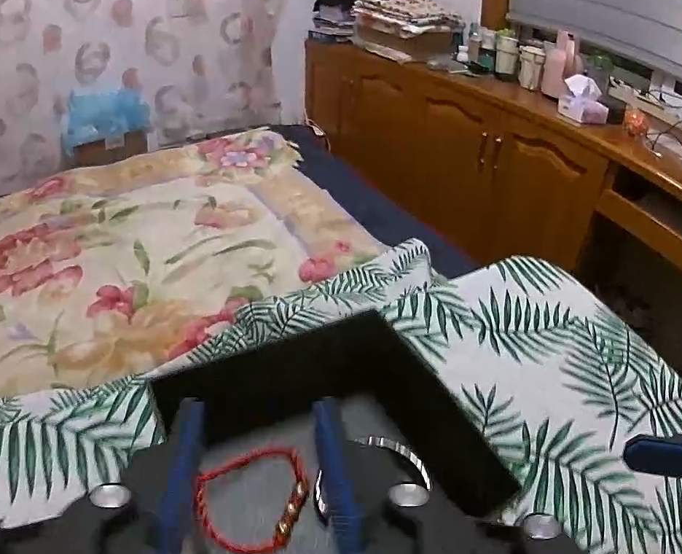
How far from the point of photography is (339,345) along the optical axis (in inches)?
9.43

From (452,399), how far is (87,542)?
174 mm

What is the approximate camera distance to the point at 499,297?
359mm

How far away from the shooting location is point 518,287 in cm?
37.3

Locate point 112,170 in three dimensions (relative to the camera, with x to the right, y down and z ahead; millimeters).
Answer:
(-626, -307, 1113)

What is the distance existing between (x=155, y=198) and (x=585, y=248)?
1.17 meters

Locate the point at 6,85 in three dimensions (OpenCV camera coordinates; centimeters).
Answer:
(-127.5, -79.8, 129.4)

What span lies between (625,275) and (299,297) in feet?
4.17

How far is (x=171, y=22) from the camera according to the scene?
1.57 metres

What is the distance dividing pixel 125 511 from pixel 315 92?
2.21 metres

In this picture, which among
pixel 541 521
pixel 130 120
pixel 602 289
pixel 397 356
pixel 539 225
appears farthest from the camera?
pixel 130 120

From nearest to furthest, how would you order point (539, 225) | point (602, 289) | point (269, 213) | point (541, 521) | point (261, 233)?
point (541, 521)
point (261, 233)
point (269, 213)
point (539, 225)
point (602, 289)

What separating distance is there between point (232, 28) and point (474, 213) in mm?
1269

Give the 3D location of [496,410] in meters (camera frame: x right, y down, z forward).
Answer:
(0.102, 0.083, 0.267)

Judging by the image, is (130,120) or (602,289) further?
(130,120)

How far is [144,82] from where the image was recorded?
1646 mm

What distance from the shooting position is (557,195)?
116.6 centimetres

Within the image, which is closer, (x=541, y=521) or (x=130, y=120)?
(x=541, y=521)

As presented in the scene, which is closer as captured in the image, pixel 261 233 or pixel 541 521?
pixel 541 521

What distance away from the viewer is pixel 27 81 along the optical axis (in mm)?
1343

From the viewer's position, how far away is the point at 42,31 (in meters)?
1.28

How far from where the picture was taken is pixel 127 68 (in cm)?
158.0

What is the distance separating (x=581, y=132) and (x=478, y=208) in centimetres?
47.7
